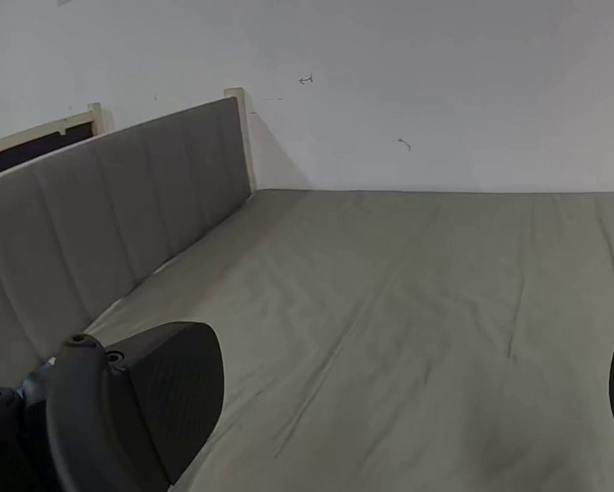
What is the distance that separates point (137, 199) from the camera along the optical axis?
882 millimetres

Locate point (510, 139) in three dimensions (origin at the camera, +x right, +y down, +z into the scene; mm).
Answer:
(649, -328, 1008)

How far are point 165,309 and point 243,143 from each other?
2.409 feet

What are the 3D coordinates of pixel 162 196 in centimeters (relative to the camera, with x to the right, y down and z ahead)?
(-39.8, -11.3, 96.3)

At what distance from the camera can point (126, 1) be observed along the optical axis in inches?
51.21

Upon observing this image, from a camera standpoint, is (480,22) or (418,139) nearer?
(480,22)

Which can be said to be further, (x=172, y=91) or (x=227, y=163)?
(x=172, y=91)

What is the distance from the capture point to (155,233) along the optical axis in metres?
0.951

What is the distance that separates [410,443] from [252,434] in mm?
220

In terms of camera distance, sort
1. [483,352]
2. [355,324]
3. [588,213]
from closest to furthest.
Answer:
[483,352] → [355,324] → [588,213]

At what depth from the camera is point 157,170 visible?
931 millimetres

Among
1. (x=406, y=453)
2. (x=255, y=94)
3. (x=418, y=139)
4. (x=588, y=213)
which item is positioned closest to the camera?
(x=406, y=453)

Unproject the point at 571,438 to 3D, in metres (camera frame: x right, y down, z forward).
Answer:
(0.318, 0.289, 0.369)

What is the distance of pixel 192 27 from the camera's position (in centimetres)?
123.6

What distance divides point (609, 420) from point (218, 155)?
1.207m

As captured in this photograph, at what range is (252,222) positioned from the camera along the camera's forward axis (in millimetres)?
1160

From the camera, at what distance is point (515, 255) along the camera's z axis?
2.514 ft

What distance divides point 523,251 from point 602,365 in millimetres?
387

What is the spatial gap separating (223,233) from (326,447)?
76.5 cm

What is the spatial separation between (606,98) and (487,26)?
18.68 inches

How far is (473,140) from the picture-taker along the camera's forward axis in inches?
41.67

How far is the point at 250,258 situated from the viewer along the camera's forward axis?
958mm
